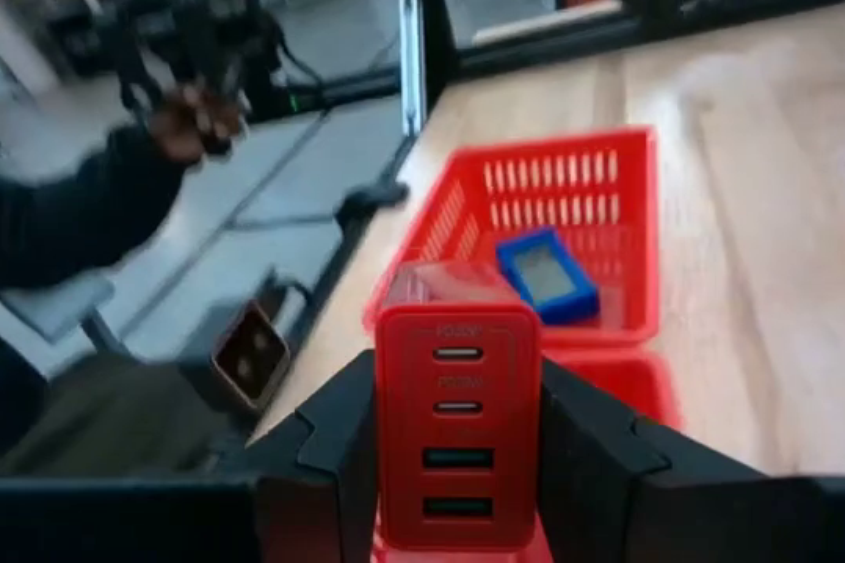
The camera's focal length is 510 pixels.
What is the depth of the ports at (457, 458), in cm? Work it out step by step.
Actual span ≈ 1.1 cm
Endpoints: (424, 458), (491, 458)
Span in pixels = 491 - 424 = 67 px
Depth = focal length * actual span / span in pixels = 510 * 1.1 / 67 = 8.4 cm
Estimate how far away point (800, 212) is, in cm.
25.9
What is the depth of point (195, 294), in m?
2.025
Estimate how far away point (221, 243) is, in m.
2.308
